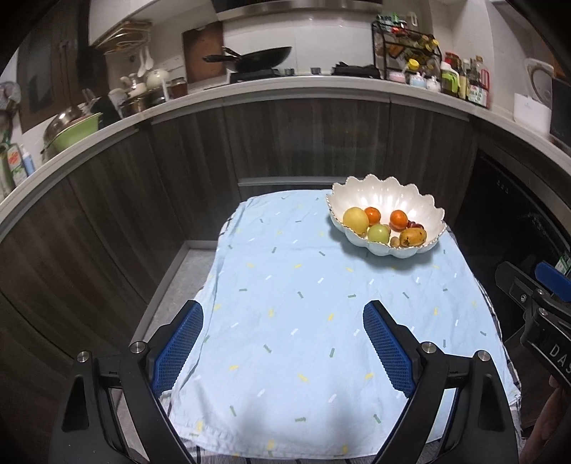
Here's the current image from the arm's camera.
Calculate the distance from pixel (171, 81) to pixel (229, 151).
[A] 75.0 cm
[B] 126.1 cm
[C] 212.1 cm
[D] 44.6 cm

A

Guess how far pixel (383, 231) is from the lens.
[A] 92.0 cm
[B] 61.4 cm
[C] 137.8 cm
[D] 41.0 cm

D

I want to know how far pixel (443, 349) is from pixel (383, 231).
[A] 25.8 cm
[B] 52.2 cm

A

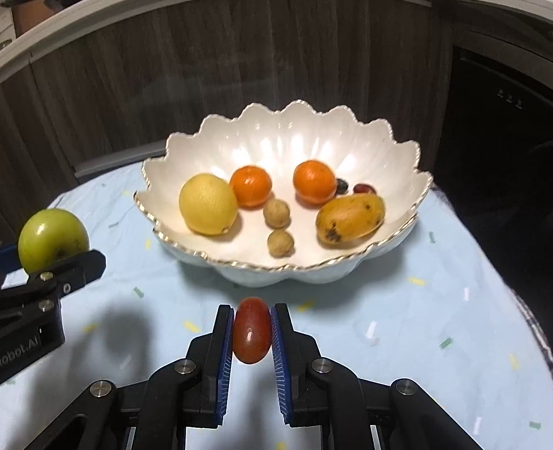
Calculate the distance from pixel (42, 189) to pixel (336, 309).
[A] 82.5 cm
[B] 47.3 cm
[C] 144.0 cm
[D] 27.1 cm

A

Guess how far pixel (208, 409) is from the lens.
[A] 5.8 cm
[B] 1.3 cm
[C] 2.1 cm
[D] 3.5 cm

A

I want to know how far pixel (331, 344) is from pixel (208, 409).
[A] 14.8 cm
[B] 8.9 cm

A

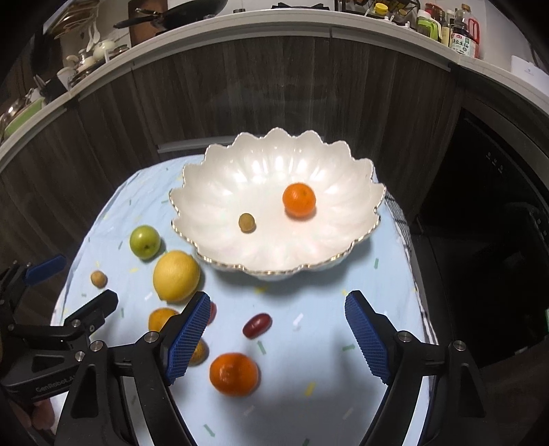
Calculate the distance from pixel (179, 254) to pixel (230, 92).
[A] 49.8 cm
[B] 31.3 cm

A

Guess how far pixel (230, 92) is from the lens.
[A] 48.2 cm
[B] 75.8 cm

A

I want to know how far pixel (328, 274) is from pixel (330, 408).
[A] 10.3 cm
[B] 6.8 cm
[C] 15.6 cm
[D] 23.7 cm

C

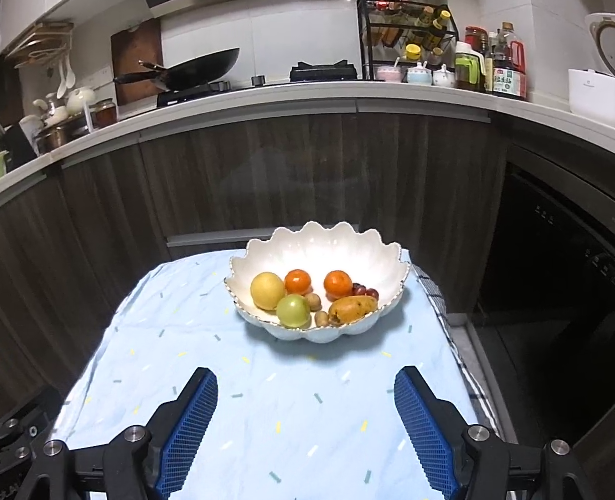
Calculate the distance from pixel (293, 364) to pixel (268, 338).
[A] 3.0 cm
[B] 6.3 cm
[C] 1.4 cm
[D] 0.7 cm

B

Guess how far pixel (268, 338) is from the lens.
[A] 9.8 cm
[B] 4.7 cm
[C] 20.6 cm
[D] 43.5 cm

D

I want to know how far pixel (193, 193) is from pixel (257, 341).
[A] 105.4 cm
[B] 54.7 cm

B

